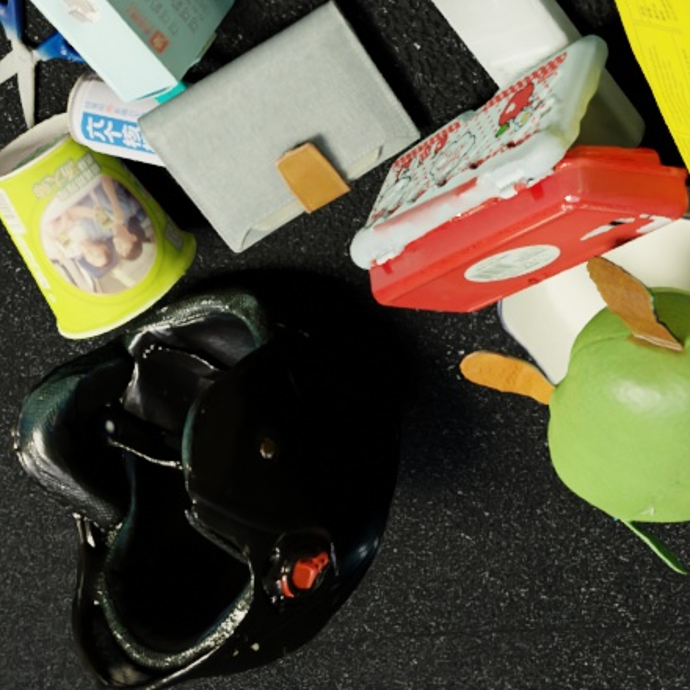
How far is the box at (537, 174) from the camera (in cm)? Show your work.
Opposite edges: (378, 303), (635, 144)
Physical span ≈ 15.6 cm
Span in the image = sqrt((635 - 378)^2 + (303 - 144)^2) = 302 px
Focal length ≈ 1440 px
Distance from the camera = focal length * physical span / span in the image = 1440 * 15.6 / 302 = 74.4 cm
